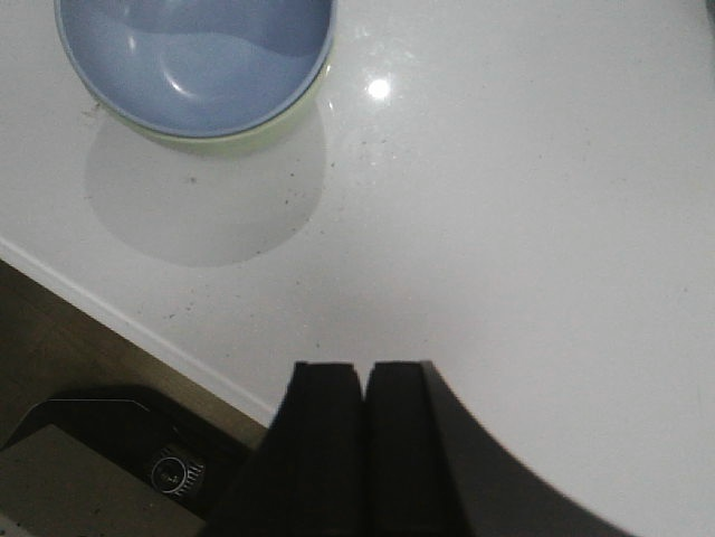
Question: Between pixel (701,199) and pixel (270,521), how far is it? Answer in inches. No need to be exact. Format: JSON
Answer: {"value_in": 14}

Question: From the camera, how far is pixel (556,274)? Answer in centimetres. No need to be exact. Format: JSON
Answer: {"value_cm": 32}

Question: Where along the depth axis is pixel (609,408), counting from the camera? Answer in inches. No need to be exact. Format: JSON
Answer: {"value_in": 12}

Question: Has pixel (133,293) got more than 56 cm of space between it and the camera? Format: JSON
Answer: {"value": false}

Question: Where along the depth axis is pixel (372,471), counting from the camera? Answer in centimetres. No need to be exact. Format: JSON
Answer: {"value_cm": 8}

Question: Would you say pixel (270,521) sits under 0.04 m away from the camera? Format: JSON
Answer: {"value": false}

